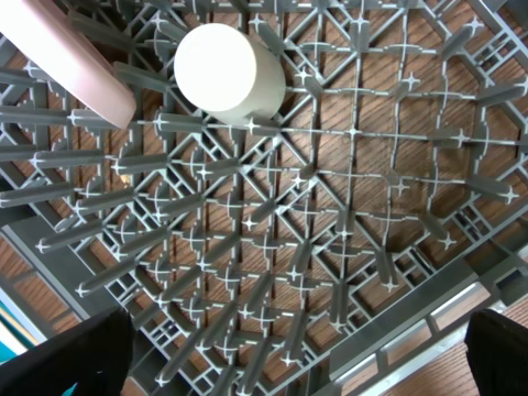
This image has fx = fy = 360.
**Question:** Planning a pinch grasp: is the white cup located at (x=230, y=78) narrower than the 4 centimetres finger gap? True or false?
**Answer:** false

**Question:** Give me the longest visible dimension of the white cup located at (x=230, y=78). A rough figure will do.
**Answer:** 9 centimetres

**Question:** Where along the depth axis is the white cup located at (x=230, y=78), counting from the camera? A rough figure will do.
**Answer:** 24 centimetres

